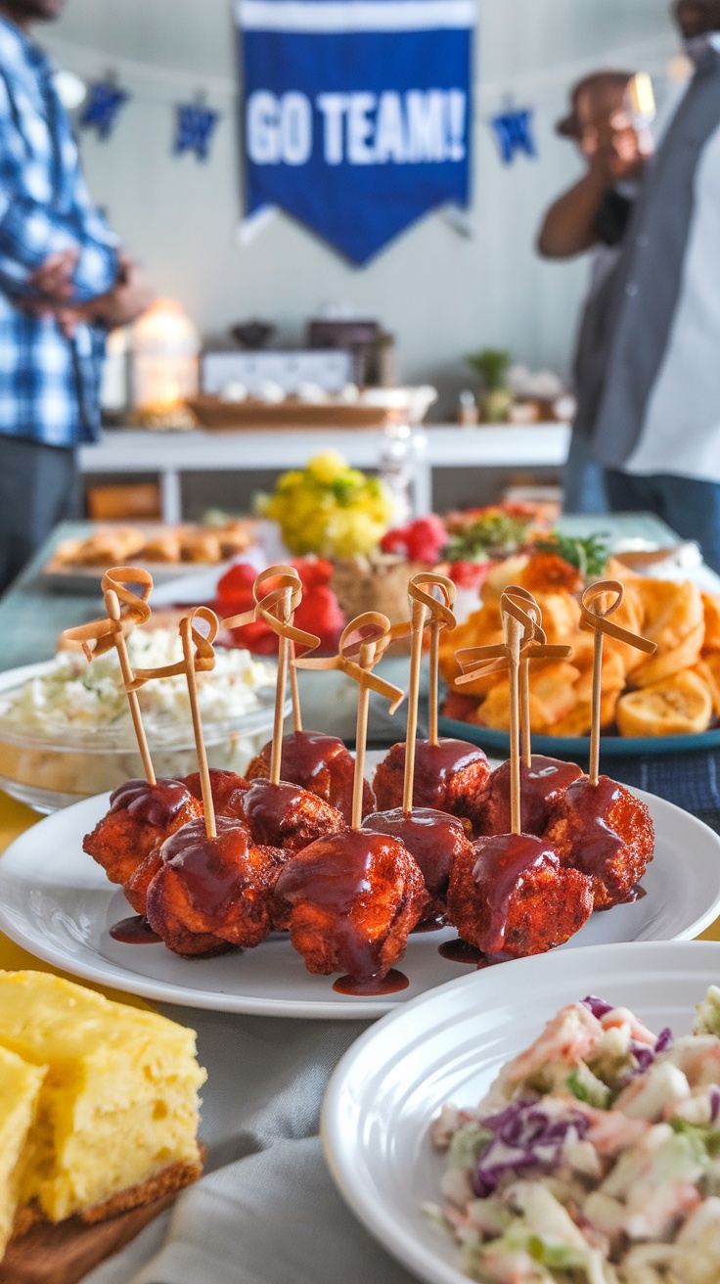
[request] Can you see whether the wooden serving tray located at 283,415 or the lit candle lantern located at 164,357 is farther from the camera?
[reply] The lit candle lantern
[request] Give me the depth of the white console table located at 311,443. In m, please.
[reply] 4.13 m
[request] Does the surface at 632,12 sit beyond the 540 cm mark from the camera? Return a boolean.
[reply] False
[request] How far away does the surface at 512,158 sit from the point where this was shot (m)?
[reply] 4.39 m
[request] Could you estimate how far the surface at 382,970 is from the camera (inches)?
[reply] 62 in
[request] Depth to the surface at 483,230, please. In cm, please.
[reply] 444 cm
